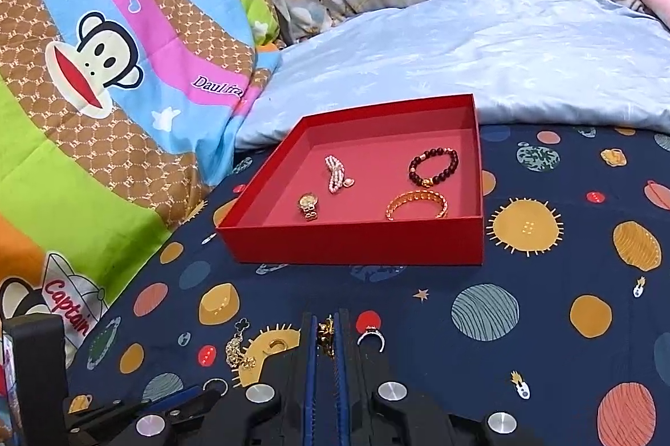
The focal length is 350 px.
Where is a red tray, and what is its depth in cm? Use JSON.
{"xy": [376, 143], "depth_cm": 45.3}
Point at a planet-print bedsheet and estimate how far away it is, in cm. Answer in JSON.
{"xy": [608, 323], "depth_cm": 18.1}
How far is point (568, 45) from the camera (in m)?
0.500
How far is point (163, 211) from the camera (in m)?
0.460
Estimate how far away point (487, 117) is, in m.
0.398
